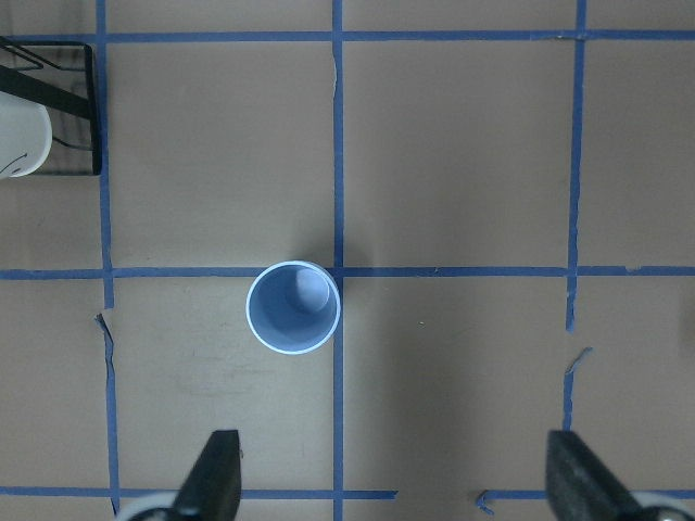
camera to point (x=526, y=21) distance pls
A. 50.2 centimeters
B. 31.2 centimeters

A

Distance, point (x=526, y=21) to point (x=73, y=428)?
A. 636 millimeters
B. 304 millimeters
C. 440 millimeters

A

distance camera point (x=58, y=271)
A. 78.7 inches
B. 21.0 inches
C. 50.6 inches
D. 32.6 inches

B

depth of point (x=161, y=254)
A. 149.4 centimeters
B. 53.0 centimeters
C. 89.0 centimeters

B

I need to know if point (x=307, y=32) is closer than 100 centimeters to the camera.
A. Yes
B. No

A

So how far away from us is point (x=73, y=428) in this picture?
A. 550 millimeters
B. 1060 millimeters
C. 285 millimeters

A

